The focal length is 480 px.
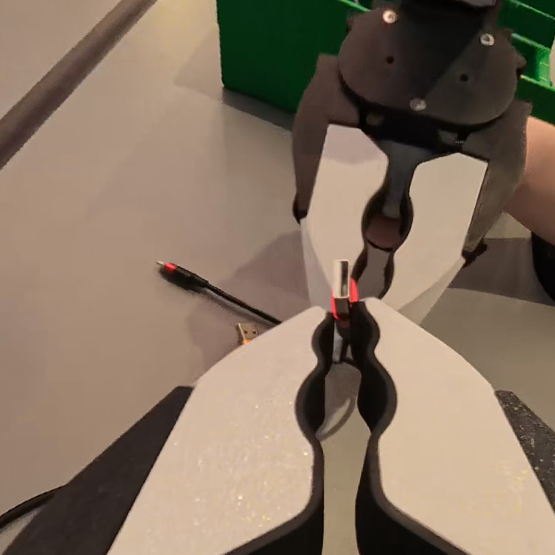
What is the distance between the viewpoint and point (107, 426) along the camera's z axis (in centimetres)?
25.1

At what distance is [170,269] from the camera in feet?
1.01

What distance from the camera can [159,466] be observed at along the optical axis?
78 mm

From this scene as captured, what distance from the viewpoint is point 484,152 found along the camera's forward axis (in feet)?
0.61

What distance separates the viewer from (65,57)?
43.7cm

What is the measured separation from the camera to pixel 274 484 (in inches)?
2.83

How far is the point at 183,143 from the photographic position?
1.298 feet

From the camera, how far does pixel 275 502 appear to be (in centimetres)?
6.9
